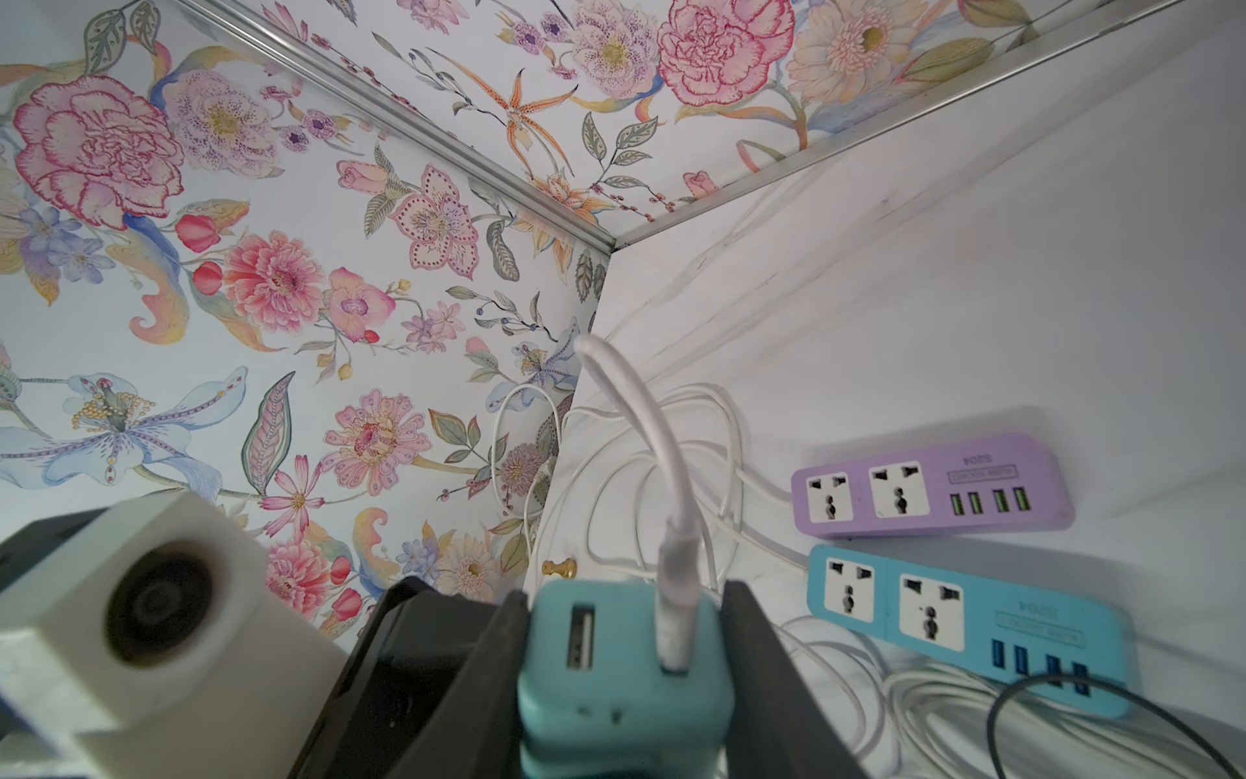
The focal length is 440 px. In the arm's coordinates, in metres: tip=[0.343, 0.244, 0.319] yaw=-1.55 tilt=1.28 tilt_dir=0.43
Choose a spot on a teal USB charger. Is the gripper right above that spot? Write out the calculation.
Teal USB charger: at (622, 681)
Spot straight below the gripper: (1026, 673)
Error right in the image ~ 0.014 m, after correcting for the viewing angle (in raw pixels, the point is left of the landing spot)
Error up in the image ~ -0.011 m
Image right, in the arm's axes = (cos(yaw), sin(yaw)) = (cos(-1.55), sin(-1.55)) = (0.021, -1.000)
Image up, in the arm's axes = (-sin(yaw), cos(yaw)) = (1.000, 0.021)
Move = error right * image right + error up * image up = 0.014 * (0.021, -1.000) + (-0.011) * (1.000, 0.021) = (-0.011, -0.014) m
Goal = tip + move = (0.343, 0.244) + (-0.011, -0.014) = (0.332, 0.230) m
Length of the move = sqrt((-0.011)**2 + (-0.014)**2) = 0.018 m
Lined up (within 0.02 m)? 0.018 < 0.02, so yes
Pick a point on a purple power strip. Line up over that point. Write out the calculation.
Purple power strip: at (930, 487)
Spot straight below the gripper: (1026, 673)
Error right in the image ~ -0.008 m
Error up in the image ~ 0.096 m
Image right, in the arm's axes = (cos(yaw), sin(yaw)) = (cos(-1.55), sin(-1.55)) = (0.021, -1.000)
Image up, in the arm's axes = (-sin(yaw), cos(yaw)) = (1.000, 0.021)
Move = error right * image right + error up * image up = -0.008 * (0.021, -1.000) + 0.096 * (1.000, 0.021) = (0.096, 0.010) m
Goal = tip + move = (0.343, 0.244) + (0.096, 0.010) = (0.439, 0.254) m
Length of the move = sqrt(0.096**2 + 0.010**2) = 0.097 m
Lined up before moving (within 0.02 m)? 0.097 >= 0.02, so no
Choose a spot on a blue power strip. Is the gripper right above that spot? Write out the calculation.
Blue power strip: at (963, 627)
Spot straight below the gripper: (1026, 673)
Error right in the image ~ -0.021 m
Error up in the image ~ 0.021 m
Image right, in the arm's axes = (cos(yaw), sin(yaw)) = (cos(-1.55), sin(-1.55)) = (0.021, -1.000)
Image up, in the arm's axes = (-sin(yaw), cos(yaw)) = (1.000, 0.021)
Move = error right * image right + error up * image up = -0.021 * (0.021, -1.000) + 0.021 * (1.000, 0.021) = (0.021, 0.021) m
Goal = tip + move = (0.343, 0.244) + (0.021, 0.021) = (0.364, 0.265) m
Length of the move = sqrt(0.021**2 + 0.021**2) = 0.030 m
Lined up (within 0.02 m)? 0.030 >= 0.02, so no
